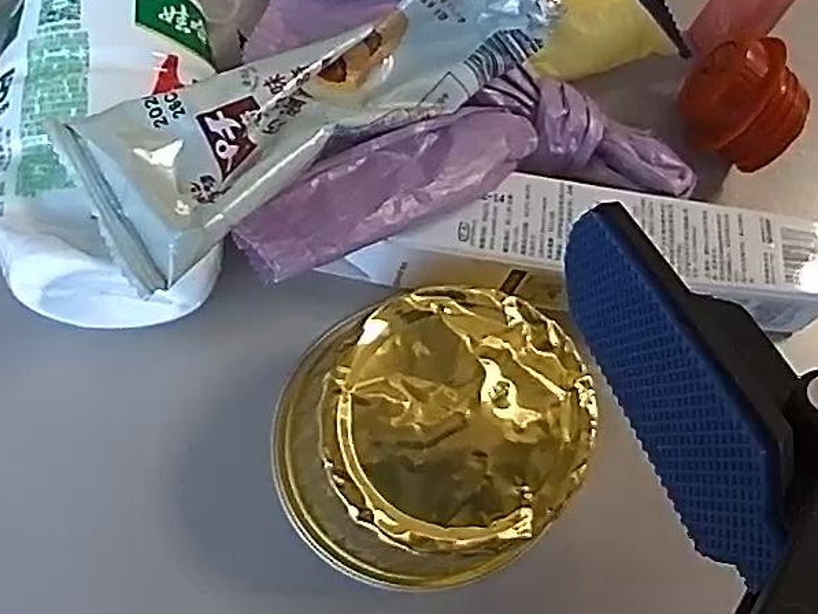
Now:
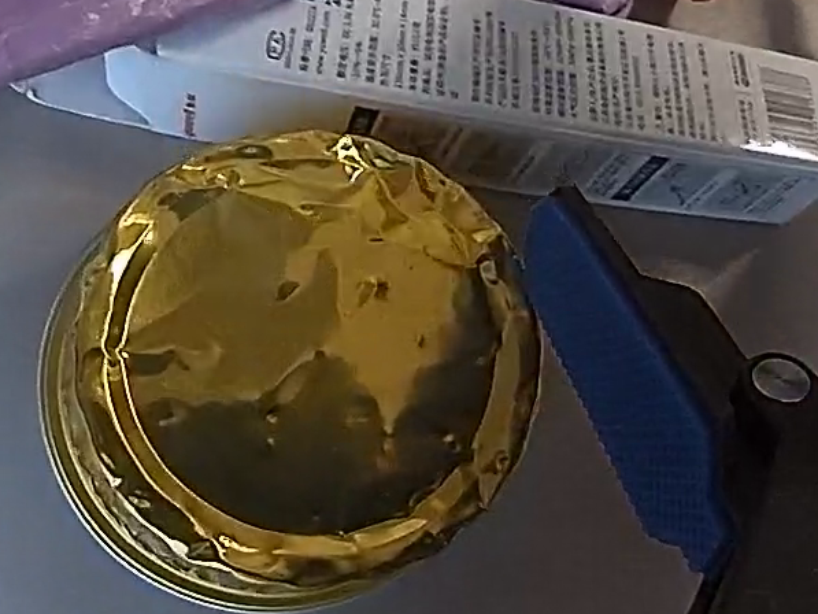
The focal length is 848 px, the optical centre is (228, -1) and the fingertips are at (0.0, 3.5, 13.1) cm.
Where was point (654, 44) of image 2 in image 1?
[707, 217]
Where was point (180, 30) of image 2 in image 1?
[408, 228]
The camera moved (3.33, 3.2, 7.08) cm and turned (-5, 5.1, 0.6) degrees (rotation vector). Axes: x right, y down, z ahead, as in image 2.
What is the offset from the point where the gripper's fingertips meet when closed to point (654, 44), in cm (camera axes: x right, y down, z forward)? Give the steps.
In image 1: (707, 217)
Lens distortion: too large to triangulate
Estimated depth ≈ 14.5 cm
Right of the camera ≈ 8.0 cm
Down from the camera ≈ 0.8 cm
From the fingertips = (right, down, depth) - fingertips = (8.0, 0.8, 14.5) - (0.0, 3.5, 13.1) = (8.0, -2.7, 1.4) cm
Between the fingers? no
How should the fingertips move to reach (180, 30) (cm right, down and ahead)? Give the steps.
In image 1: (408, 228)
Lens distortion: small
With the camera's turn undone = (408, 228) rotated by (5, -5.1, -0.6) degrees = (330, 146)
Disparity in x = 330 - 180 = 150 px
Pixels from centre = 330 - 228 = 102 px
Depth = (focal length × move right - pixels from centre × move ahead) / disparity = (848 × 3.33 - 102 × 7.08) / 150 = (2823.84 - 722.16) / 150 = 2101.68 / 150 = 14.0 cm
Right of the camera = (x - centre x) × depth / focal length = (180 - 228) × 14.0 / 848 = -0.8 cm
Down from the camera = (y - centre y) × depth / focal length = (30 - (-1)) × 14.0 / 848 = 0.5 cm
From the fingertips = (right, down, depth) - fingertips = (-0.8, 0.5, 14.0) - (0.0, 3.5, 13.1) = (-0.8, -3.0, 0.9) cm
Between the fingers? no
